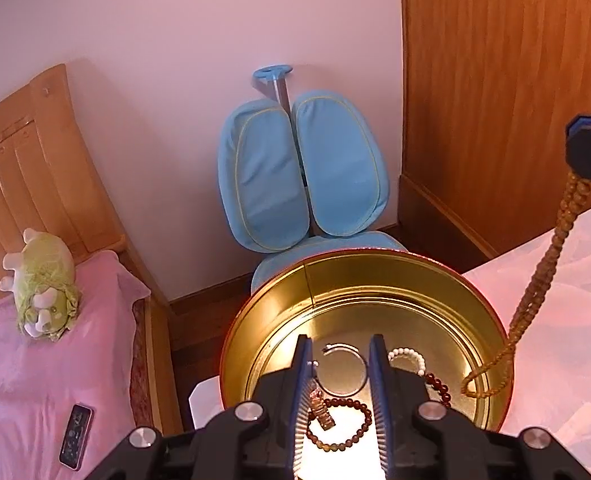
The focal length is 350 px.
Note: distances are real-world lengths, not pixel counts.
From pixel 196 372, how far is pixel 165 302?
31.6 centimetres

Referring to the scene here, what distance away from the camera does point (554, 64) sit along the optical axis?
51.5cm

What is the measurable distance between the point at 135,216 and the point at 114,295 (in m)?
0.36

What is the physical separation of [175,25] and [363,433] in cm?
103.5

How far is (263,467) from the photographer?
6.5 centimetres

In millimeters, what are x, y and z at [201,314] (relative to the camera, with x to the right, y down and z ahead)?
(-395, 303, 1386)

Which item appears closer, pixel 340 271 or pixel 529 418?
pixel 529 418

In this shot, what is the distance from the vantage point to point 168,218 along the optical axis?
1160 mm

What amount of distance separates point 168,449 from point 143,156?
108.1 centimetres

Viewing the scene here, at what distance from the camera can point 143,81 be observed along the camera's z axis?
0.87 m

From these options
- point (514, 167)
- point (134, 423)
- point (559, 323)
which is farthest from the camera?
point (514, 167)

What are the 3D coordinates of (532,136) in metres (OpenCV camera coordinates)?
(0.553, -0.260, 0.661)

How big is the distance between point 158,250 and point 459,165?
1.08 m

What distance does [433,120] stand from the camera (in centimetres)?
103.8

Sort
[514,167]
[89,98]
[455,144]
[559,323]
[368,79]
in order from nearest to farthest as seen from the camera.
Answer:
[559,323] < [514,167] < [89,98] < [455,144] < [368,79]

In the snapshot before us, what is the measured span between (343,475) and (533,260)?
394 mm

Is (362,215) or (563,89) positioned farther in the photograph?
(362,215)

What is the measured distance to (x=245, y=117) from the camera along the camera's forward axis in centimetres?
77.8

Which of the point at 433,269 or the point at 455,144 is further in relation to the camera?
the point at 455,144

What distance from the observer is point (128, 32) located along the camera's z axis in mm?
772

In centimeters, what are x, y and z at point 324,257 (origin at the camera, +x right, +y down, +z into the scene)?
(3.2, 1.9, 38.5)

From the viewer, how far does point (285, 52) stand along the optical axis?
954 mm

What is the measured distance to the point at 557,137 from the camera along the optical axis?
58.7 centimetres
